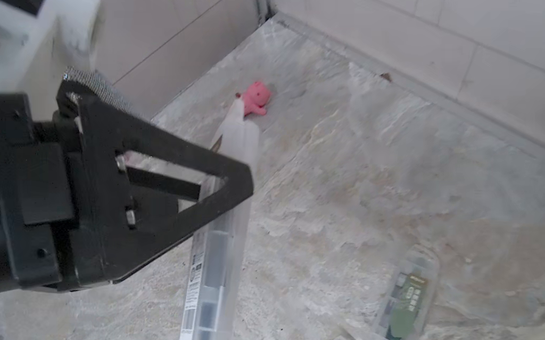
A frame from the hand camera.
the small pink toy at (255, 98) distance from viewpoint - 59.0 centimetres
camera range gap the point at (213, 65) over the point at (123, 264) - 61.0 centimetres
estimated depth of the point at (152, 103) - 69.9 centimetres
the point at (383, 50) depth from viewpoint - 60.6 centimetres
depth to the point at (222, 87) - 65.7 centimetres
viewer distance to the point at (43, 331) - 45.2 centimetres
